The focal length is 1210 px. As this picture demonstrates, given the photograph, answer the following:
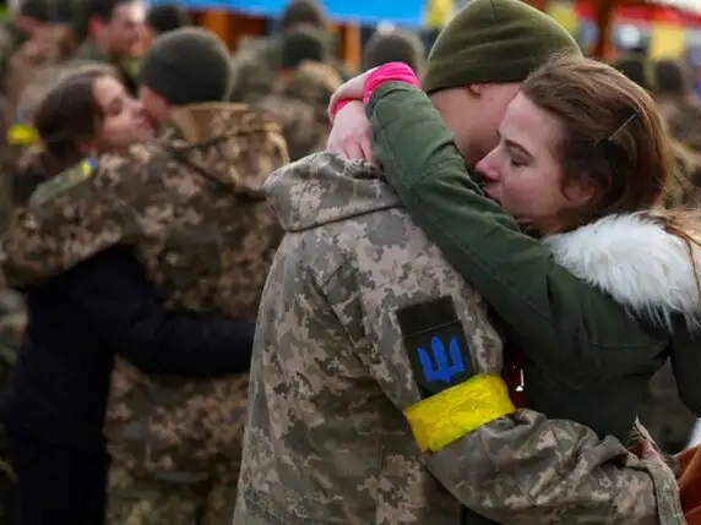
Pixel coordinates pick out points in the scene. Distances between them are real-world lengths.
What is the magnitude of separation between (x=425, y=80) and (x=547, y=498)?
30.6 inches

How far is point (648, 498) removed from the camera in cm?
170

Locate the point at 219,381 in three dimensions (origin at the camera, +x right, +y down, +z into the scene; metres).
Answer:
(-0.35, 0.32, 3.27)

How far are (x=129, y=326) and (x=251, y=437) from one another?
127cm

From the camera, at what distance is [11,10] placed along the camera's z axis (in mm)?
9455

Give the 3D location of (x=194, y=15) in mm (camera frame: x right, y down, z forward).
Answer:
(-1528, -2421, 11840)

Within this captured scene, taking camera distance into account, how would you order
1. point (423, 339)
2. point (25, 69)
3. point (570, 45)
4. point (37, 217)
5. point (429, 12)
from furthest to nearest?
point (429, 12)
point (25, 69)
point (37, 217)
point (570, 45)
point (423, 339)

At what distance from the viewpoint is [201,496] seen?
331 cm

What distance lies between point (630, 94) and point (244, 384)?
179 centimetres

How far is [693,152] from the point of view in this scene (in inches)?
317

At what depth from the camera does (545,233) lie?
183cm

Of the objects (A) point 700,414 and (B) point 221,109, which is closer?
(A) point 700,414

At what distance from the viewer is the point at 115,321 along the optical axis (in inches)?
124

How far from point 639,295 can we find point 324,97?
5535 millimetres

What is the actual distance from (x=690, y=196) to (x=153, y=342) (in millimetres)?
1479

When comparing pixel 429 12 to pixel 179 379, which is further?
pixel 429 12

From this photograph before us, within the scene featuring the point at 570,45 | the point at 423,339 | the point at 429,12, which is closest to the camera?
the point at 423,339

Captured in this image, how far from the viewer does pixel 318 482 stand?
182 cm

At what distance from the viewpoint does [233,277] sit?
3.29 metres

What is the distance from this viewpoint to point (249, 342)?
10.6 ft

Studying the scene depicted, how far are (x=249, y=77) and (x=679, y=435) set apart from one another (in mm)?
5071

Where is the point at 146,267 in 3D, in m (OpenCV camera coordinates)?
(-0.54, 0.01, 3.20)
